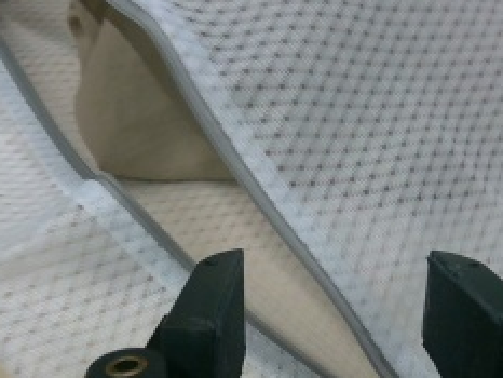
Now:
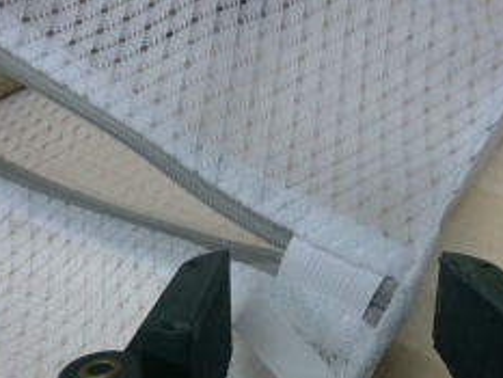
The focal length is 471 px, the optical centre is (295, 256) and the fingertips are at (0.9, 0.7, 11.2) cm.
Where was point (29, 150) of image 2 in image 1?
[194, 238]
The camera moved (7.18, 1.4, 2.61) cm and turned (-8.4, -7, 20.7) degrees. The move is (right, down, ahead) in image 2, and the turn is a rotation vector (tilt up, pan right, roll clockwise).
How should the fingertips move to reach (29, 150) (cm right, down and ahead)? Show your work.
Same point in image 1: (194, 238)
Lens distortion: small
Without the rotation = (194, 238) rotated by (8.4, 7, -20.7) degrees = (239, 197)
Shift in x = 239 − 29 = 210 px
Pixels from centre = 239 − 295 = -56 px
Depth = (focal length × move right − pixels from centre × move ahead) ÷ shift = (471 × 7.18 − (-56) × 2.61) ÷ 210 = (3381.78 − (-146.16)) ÷ 210 = 3527.94 ÷ 210 = 16.8 cm
Right of the camera = (x − centre x) × depth ÷ focal length = (29 − 295) × 16.8 ÷ 471 = -9.5 cm
Down from the camera = (y − centre y) × depth ÷ focal length = (150 − 256) × 16.8 ÷ 471 = -3.8 cm
Offset = (right, down, depth) − fingertips = (-9.5, -3.8, 16.8) − (0.9, 0.7, 11.2) = (-10.4, -4.5, 5.6) cm
Between the fingers? no
